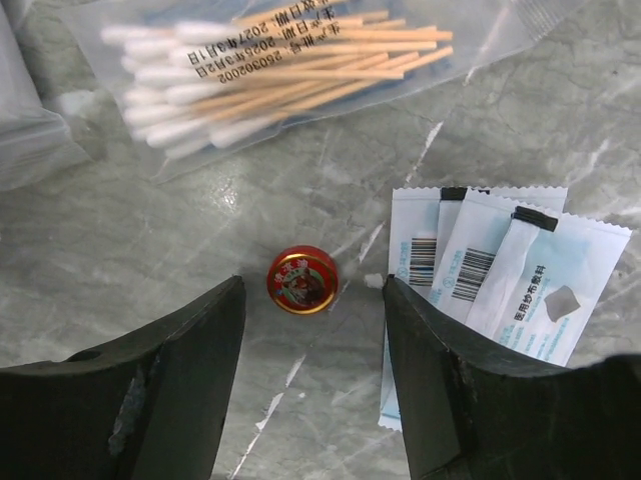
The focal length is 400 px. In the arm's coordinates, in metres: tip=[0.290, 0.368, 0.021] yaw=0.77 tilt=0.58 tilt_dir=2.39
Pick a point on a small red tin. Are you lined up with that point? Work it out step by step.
Small red tin: at (303, 274)
Where the gripper would land: (313, 286)
Offset right in the picture ≈ -0.002 m
Offset up in the picture ≈ 0.008 m
Picture right, in the arm's axes = (cos(yaw), sin(yaw)) = (cos(0.77), sin(0.77)) = (0.718, 0.696)
Picture up, in the arm's axes = (-sin(yaw), cos(yaw)) = (-0.696, 0.718)
Move = offset right · picture right + offset up · picture up = -0.002 · (0.718, 0.696) + 0.008 · (-0.696, 0.718) = (-0.007, 0.004) m
Target = tip + move = (0.290, 0.368) + (-0.007, 0.004) = (0.283, 0.372) m
Length of the move = √((-0.007)² + 0.004²) = 0.008 m
Lined up (within 0.02 m)? 0.008 < 0.02, so yes
